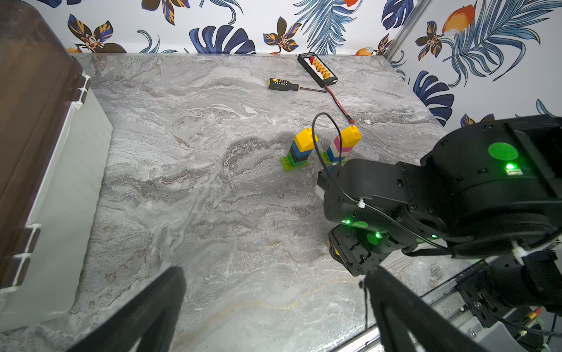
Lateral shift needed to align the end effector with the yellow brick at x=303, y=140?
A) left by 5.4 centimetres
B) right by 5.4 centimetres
B) right by 5.4 centimetres
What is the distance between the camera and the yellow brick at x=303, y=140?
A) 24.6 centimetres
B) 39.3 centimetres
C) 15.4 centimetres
B) 39.3 centimetres
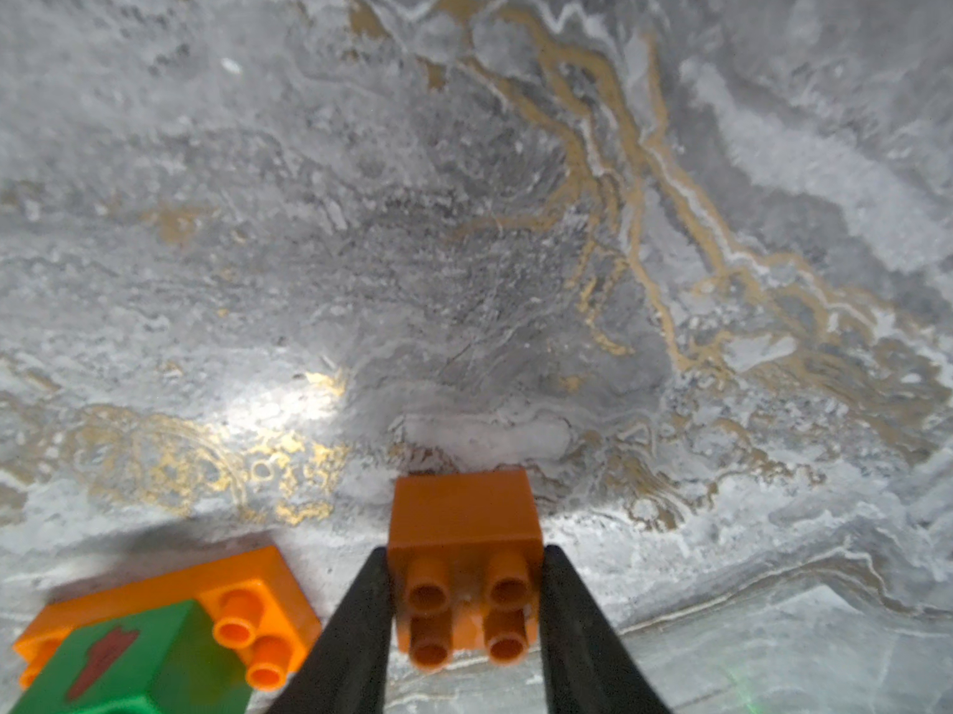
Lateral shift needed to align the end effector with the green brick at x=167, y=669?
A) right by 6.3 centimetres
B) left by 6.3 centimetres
B) left by 6.3 centimetres
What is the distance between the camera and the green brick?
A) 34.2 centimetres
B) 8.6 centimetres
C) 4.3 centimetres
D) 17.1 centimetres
B) 8.6 centimetres
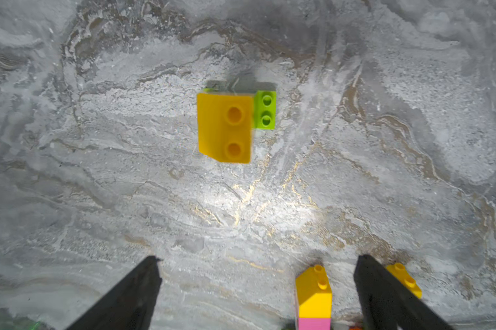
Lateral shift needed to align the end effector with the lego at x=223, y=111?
left by 1.8 centimetres
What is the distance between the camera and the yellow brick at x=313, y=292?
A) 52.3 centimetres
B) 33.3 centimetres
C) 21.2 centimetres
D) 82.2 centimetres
C) 21.2 centimetres
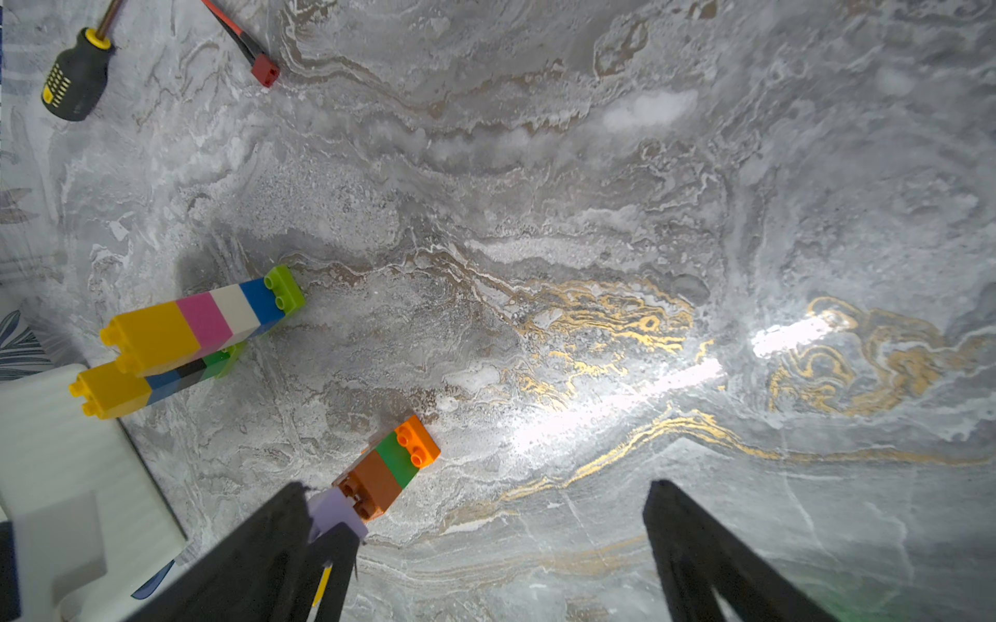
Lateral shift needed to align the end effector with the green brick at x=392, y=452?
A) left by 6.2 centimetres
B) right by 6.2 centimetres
A) left by 6.2 centimetres
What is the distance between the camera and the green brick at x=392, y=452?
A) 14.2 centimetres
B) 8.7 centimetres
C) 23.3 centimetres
C) 23.3 centimetres
